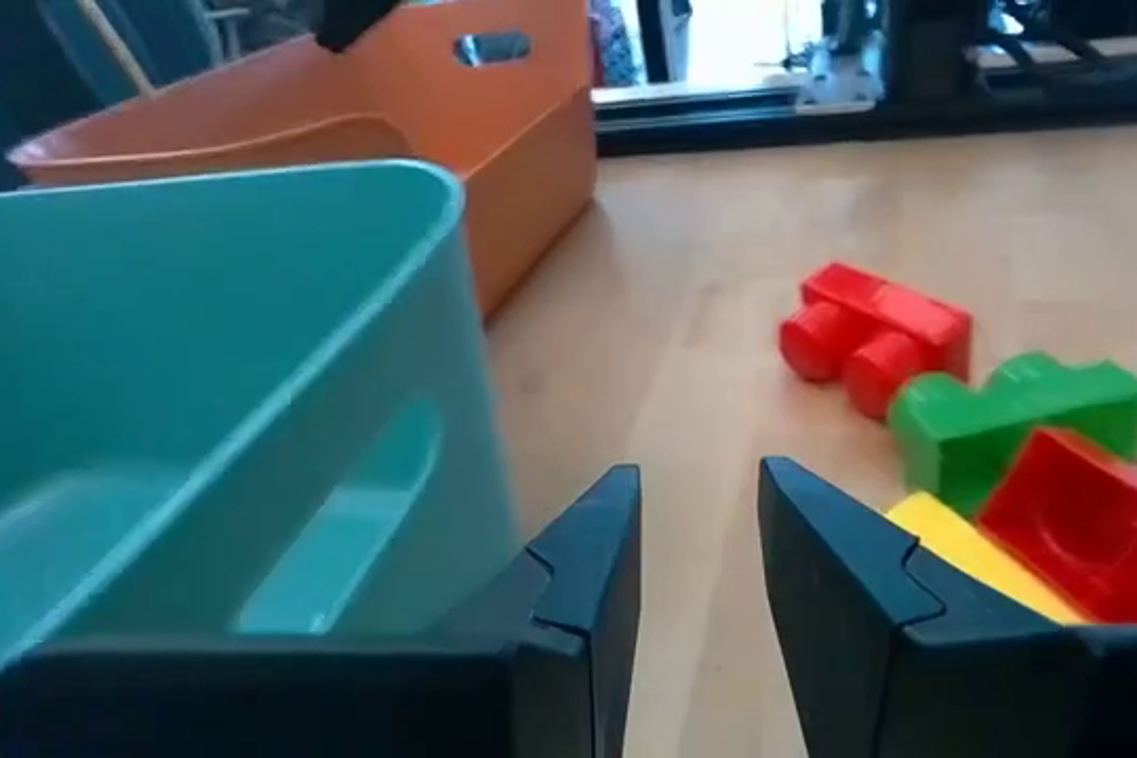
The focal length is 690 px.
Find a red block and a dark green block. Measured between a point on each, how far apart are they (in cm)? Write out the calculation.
Red block: at (868, 333), depth ≈ 24.3 cm
Dark green block: at (961, 428), depth ≈ 18.5 cm
Offset across the image ≈ 3.1 cm
Depth offset = 24.3 - 18.5 = 5.8 cm
Straight-line distance = sqrt(offset across the image^2 + depth offset^2) = sqrt(3.1^2 + 5.8^2) = 6.6 cm
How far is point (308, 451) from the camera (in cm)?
10.5
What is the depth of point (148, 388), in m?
0.261
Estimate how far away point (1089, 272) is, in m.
0.284
